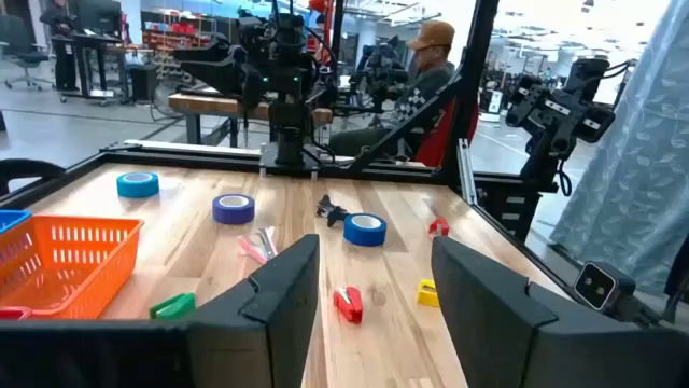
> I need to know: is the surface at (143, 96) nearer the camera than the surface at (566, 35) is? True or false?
False
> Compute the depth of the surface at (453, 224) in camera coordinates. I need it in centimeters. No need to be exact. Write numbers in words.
Sixty-one centimetres
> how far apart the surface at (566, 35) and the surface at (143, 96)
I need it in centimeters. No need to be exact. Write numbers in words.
Four hundred ninety-two centimetres
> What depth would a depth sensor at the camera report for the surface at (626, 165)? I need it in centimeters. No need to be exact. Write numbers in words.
Two hundred twenty-one centimetres
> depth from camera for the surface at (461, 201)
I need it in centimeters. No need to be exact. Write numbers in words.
Seventy-three centimetres
